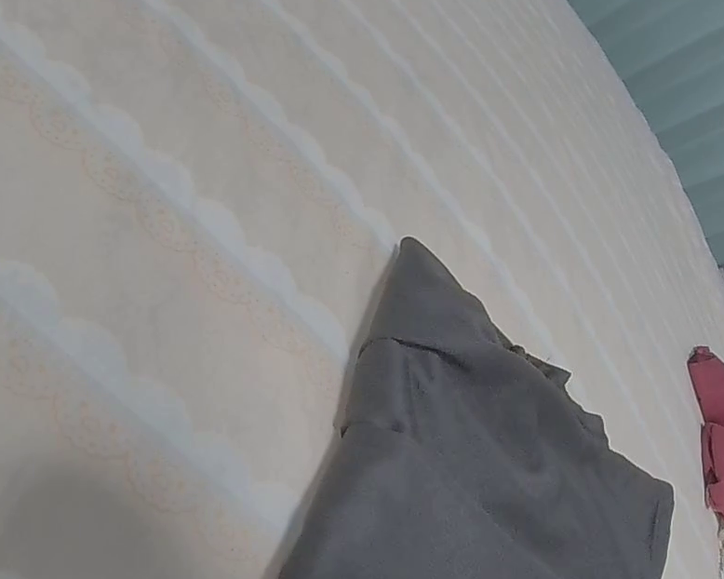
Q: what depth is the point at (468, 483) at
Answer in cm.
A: about 22.1 cm
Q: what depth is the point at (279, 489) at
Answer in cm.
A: about 16.5 cm
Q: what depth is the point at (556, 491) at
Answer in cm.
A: about 26.1 cm
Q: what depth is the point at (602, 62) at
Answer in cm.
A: about 103.4 cm
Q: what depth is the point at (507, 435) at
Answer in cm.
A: about 25.0 cm
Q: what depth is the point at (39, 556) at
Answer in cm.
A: about 10.5 cm
